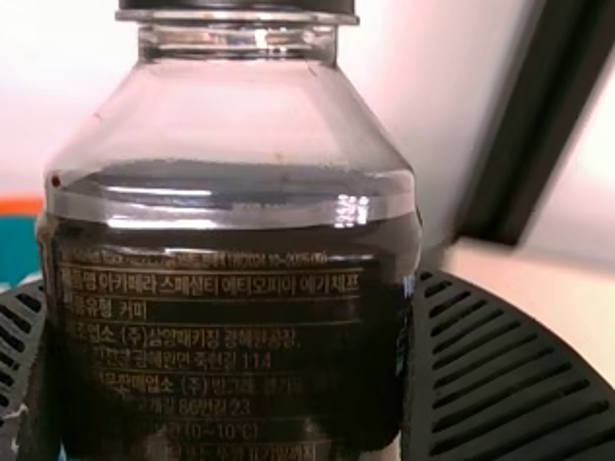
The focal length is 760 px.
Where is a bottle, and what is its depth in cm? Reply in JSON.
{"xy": [232, 222], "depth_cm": 9.7}
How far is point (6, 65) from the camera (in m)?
0.514
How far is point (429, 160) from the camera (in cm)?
50.3
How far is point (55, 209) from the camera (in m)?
0.105
